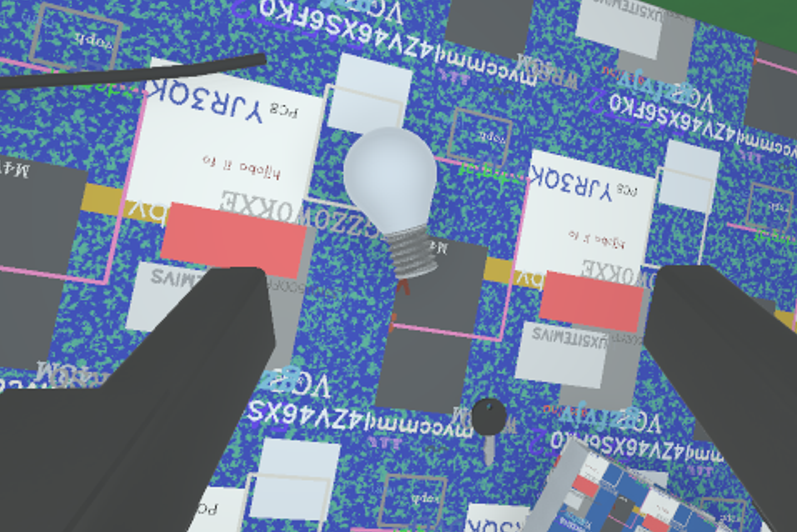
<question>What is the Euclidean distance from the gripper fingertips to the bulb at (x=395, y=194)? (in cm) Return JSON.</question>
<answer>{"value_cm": 13}</answer>
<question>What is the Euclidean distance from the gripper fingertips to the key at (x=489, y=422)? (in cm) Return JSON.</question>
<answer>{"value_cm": 22}</answer>
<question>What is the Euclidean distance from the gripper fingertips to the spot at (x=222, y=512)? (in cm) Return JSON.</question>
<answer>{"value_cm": 25}</answer>
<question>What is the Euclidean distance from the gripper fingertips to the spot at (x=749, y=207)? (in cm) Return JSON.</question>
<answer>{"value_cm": 33}</answer>
